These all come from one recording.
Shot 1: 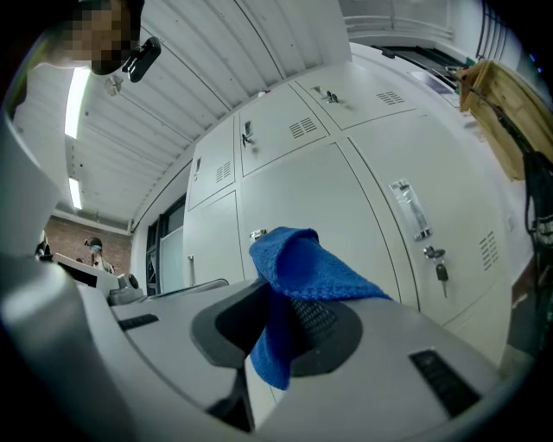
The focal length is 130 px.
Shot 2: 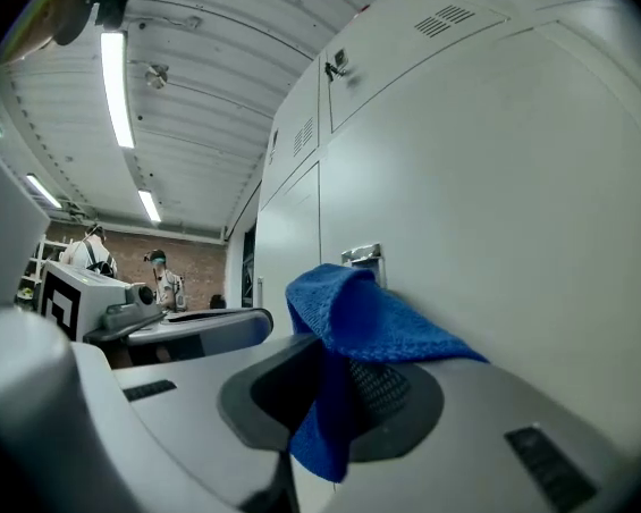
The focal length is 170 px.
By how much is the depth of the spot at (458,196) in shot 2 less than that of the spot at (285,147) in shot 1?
9.5 in
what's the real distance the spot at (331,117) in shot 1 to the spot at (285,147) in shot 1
6.1 in
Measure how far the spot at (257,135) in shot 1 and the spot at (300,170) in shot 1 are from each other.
9.1 in
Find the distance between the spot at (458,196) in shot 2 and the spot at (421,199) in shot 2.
1.0 in
